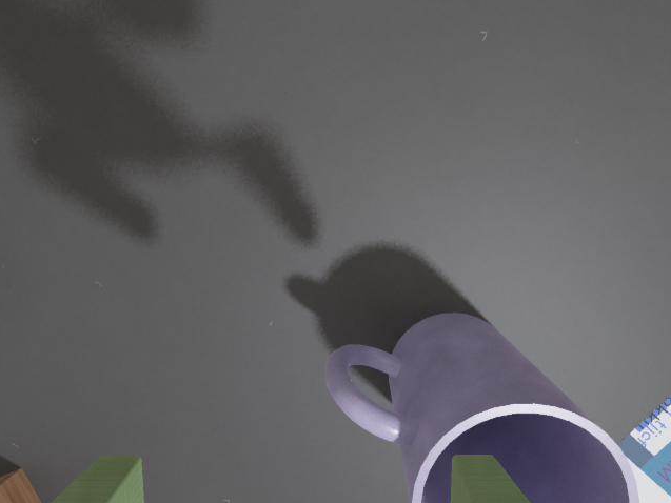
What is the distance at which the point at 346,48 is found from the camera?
235mm

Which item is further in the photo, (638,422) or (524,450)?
(638,422)

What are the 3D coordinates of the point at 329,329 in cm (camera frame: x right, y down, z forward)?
(-0.4, 4.5, 25.4)

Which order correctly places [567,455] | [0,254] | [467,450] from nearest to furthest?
1. [567,455]
2. [467,450]
3. [0,254]

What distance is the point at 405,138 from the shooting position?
239 mm

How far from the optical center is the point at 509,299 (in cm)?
24.7

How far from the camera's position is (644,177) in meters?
0.236

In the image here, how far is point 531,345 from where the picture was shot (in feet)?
0.818

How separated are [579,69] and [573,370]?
0.532 ft

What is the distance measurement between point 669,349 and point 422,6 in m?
0.228

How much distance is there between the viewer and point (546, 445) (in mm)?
199

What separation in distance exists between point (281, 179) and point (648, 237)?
200 mm

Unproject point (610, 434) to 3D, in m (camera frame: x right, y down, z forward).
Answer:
(0.156, 0.103, 0.253)

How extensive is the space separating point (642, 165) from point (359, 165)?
0.148 metres

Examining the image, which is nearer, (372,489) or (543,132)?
(543,132)

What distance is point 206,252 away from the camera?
252 mm

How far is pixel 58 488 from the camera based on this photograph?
0.900 feet
